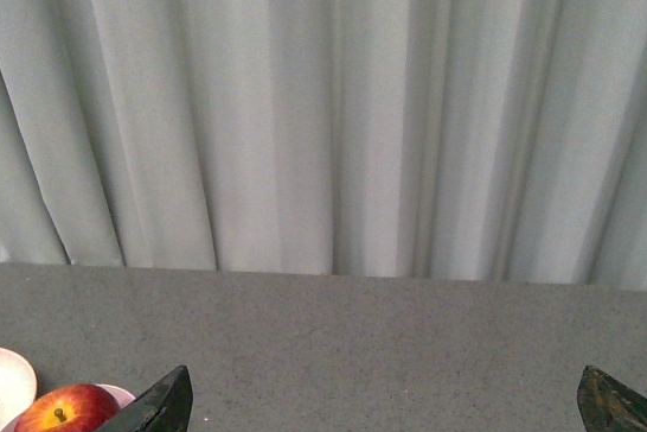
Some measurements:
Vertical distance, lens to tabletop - 36.0 cm
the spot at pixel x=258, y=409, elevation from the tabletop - 0.0 cm
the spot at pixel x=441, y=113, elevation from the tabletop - 22.5 cm
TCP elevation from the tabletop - 28.9 cm
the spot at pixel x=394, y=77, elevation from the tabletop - 27.5 cm
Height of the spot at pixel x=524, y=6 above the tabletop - 34.9 cm
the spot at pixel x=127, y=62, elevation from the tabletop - 29.5 cm
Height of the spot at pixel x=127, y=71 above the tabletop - 28.5 cm
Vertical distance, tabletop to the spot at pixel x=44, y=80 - 27.5 cm
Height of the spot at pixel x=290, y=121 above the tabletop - 22.4 cm
